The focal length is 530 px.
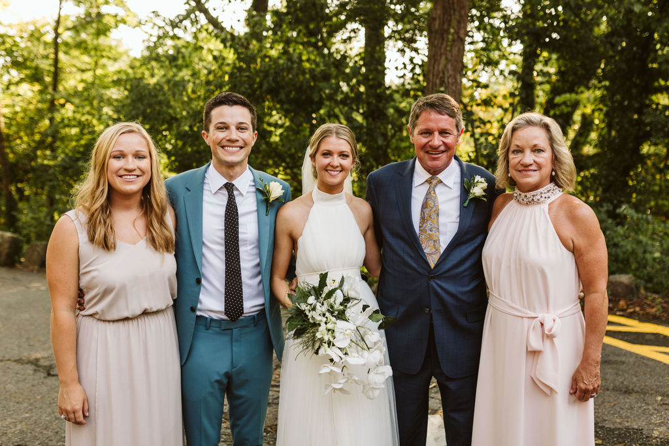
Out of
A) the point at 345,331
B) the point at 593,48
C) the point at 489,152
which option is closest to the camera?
the point at 345,331

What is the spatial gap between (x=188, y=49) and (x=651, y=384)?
25.8ft

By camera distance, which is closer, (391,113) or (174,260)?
(174,260)

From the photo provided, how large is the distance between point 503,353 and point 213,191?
1.93 m

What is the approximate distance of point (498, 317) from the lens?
9.78 ft

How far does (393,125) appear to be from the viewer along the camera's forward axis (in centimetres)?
758

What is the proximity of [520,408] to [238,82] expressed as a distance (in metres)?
6.14

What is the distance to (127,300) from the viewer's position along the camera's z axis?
106 inches

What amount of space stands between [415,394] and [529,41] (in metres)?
6.43

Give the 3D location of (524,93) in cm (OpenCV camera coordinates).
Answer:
(306, -208, 851)

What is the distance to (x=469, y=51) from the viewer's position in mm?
8148

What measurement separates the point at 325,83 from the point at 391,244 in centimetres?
454

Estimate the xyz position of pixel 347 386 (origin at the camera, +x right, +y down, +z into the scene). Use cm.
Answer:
(7, 91, 295)

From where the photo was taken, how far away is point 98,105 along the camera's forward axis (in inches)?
403

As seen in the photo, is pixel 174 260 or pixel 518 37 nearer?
pixel 174 260

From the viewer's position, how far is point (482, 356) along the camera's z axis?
3092 mm

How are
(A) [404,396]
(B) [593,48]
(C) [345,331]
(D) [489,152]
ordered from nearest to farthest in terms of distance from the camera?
(C) [345,331] < (A) [404,396] < (D) [489,152] < (B) [593,48]

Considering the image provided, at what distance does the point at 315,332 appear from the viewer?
9.08 ft

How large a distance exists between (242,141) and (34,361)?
14.4 feet

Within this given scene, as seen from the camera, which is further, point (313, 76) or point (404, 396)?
point (313, 76)

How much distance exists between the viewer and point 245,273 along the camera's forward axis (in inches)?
124

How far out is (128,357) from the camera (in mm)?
2730

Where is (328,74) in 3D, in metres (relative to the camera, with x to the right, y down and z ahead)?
(-0.08, -2.07, 7.38)
